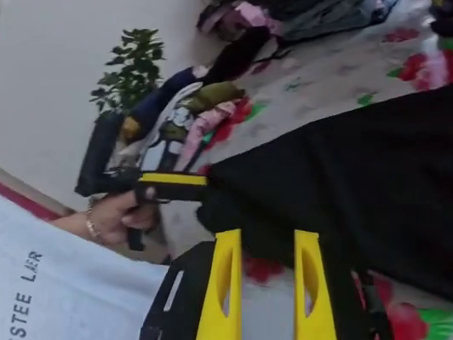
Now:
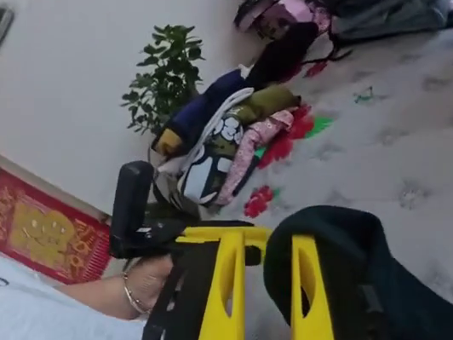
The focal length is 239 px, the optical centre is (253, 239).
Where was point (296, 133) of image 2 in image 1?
[237, 119]
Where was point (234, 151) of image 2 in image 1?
[184, 135]
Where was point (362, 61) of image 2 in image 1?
[297, 57]
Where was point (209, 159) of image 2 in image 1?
[162, 142]
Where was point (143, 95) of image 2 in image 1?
[109, 92]
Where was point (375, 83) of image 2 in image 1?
[304, 73]
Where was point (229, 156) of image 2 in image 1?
[180, 140]
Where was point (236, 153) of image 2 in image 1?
[186, 138]
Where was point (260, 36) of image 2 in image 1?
[220, 38]
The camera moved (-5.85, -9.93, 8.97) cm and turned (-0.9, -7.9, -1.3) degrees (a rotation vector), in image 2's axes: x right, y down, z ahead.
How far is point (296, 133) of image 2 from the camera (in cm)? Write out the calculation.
In image 1: (237, 119)
Lens distortion: too large to triangulate
Estimated depth: about 57.5 cm
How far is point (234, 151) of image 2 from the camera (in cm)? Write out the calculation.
In image 1: (184, 135)
Lens distortion: too large to triangulate
Estimated depth: about 60.2 cm
